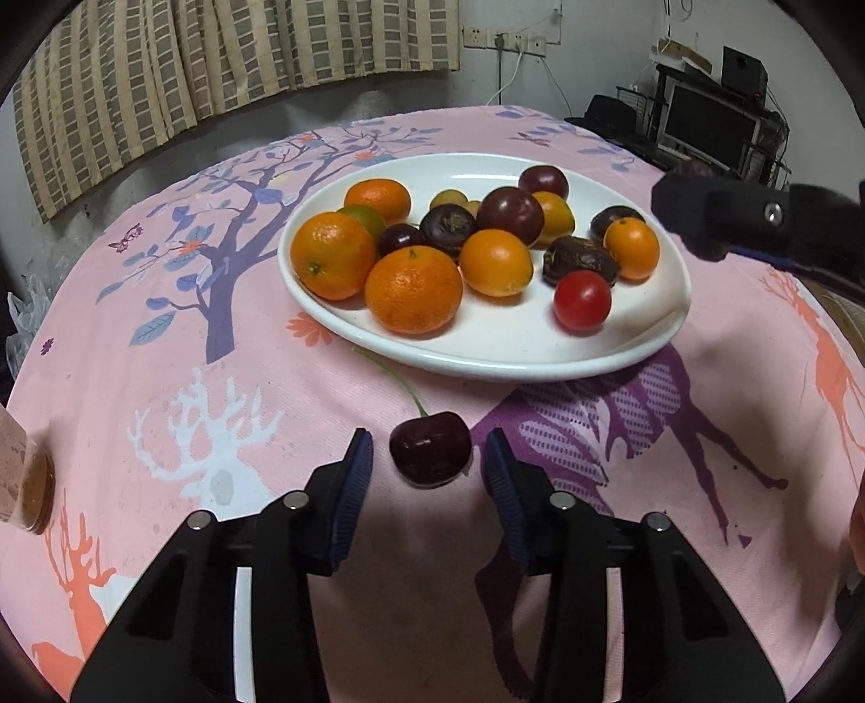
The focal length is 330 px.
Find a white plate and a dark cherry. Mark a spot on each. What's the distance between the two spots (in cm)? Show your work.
White plate: at (514, 340), depth: about 15.4 cm
Dark cherry: at (431, 450), depth: about 10.7 cm
Gap across the image: about 5.6 cm
Depth gap = 15.4 - 10.7 = 4.7 cm
Distance = sqrt(gap across the image^2 + depth gap^2) = sqrt(5.6^2 + 4.7^2) = 7.3 cm
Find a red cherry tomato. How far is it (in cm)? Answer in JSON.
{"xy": [584, 298], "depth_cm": 14.0}
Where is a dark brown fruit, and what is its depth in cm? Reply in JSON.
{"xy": [569, 254], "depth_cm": 16.3}
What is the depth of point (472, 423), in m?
0.135
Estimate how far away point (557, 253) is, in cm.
16.7
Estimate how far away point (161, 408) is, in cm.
14.0
